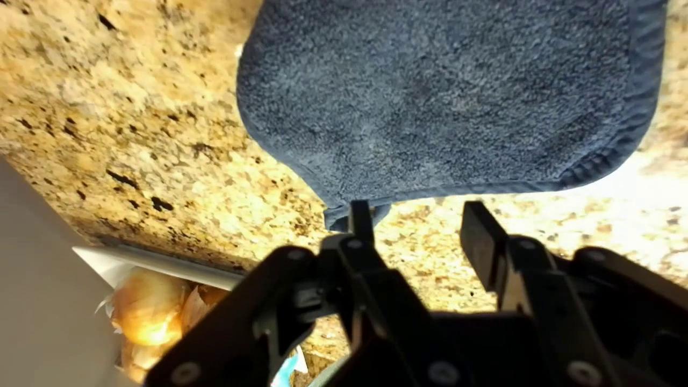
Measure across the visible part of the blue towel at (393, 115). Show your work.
Actual size ≈ 18.9 cm
Edges: (241, 115), (652, 115)
Size in pixels = 652 - 241 = 411 px
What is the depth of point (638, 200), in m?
0.230
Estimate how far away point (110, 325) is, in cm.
60.9
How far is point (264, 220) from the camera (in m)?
0.371
